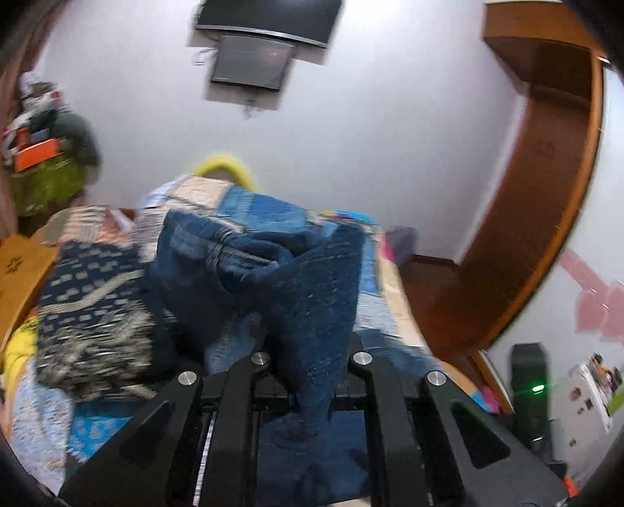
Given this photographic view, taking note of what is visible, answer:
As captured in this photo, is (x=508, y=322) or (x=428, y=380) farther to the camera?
(x=508, y=322)

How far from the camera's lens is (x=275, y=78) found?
0.948m

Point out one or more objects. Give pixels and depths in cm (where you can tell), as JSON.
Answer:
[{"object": "patchwork quilt", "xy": [218, 195], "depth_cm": 59.8}, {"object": "wooden wardrobe", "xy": [546, 187]}, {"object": "dark blue garment", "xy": [273, 265]}]

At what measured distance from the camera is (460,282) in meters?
1.904

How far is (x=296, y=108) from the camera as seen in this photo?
1126mm

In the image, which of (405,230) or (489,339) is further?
(405,230)

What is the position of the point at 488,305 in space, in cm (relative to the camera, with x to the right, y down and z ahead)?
(148.8, 45.3, 159.1)

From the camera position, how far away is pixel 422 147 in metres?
1.381

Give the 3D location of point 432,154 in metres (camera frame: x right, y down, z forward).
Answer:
(0.837, -0.681, 1.422)

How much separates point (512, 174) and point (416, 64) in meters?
1.231

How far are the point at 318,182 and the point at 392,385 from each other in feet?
4.682

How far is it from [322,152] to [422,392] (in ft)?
4.561

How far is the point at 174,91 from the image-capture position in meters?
0.906

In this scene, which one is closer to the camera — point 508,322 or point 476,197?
point 508,322

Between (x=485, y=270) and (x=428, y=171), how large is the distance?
102.1cm

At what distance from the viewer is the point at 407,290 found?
157.8cm

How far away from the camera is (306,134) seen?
4.019 ft

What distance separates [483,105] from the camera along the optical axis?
48.48 inches
